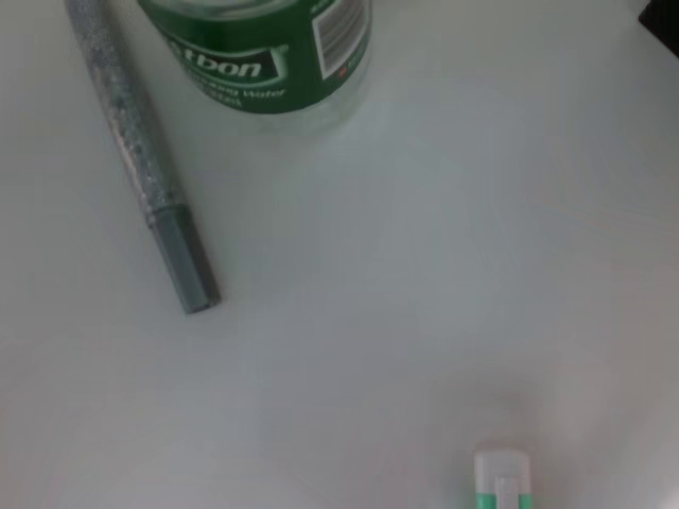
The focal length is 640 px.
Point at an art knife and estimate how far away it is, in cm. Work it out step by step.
Position in the image: (143, 158)
Edges: (122, 159), (165, 143)
Span in the image = √((165 - 122)² + (159 - 143)²) = 46 px
Physical span ≈ 1.4 cm
Depth = focal length · physical span / span in the image = 640 · 1.4 / 46 = 19.5 cm
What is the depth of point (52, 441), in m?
0.197
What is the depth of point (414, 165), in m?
0.203
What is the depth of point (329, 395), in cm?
19.5
